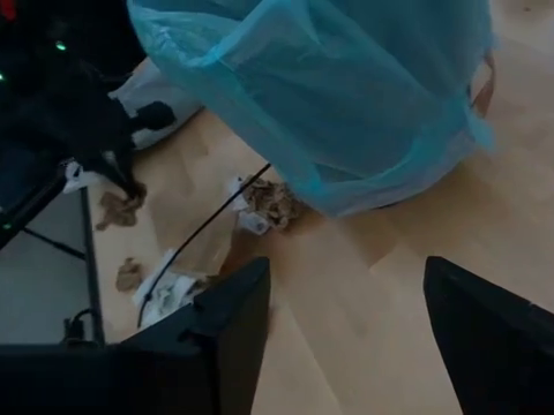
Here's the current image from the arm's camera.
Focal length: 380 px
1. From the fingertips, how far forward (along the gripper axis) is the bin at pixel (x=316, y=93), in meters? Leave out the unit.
0.116
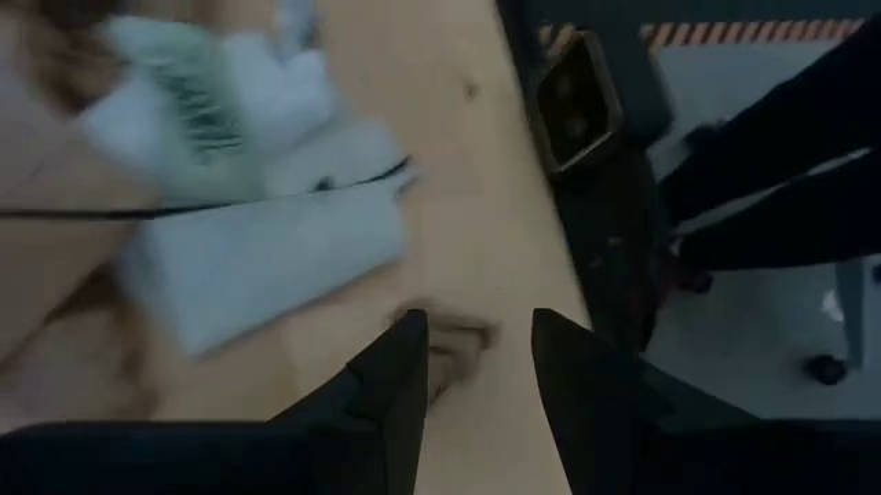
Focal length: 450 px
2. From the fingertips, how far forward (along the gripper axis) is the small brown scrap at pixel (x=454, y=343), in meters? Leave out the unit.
0.049
